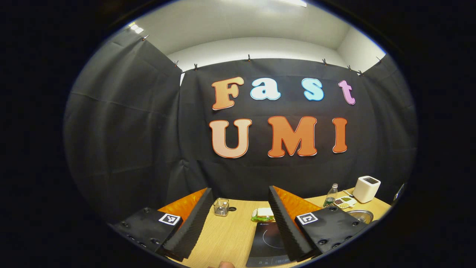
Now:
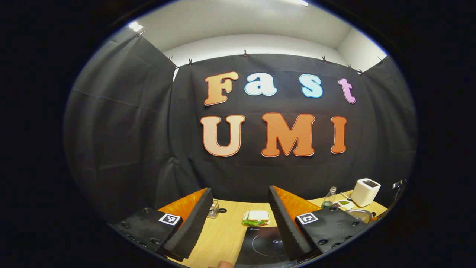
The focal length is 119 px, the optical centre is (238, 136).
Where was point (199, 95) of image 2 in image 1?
[206, 100]
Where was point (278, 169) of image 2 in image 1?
[283, 169]
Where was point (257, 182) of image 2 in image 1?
[264, 181]
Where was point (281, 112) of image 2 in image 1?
[285, 115]
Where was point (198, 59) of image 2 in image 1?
[203, 64]
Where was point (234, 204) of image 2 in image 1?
[243, 203]
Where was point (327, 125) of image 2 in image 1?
[328, 126]
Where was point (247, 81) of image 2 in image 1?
[253, 86]
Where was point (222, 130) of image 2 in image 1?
[230, 133]
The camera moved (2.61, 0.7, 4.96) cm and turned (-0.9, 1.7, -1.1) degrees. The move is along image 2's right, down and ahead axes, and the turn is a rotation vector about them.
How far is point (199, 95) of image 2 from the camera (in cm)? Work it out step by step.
In image 1: (206, 100)
Lens distortion: too large to triangulate
Estimated depth ~ 80.2 cm
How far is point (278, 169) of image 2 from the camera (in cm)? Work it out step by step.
In image 1: (283, 169)
Lens distortion: too large to triangulate
Estimated depth ~ 67.2 cm
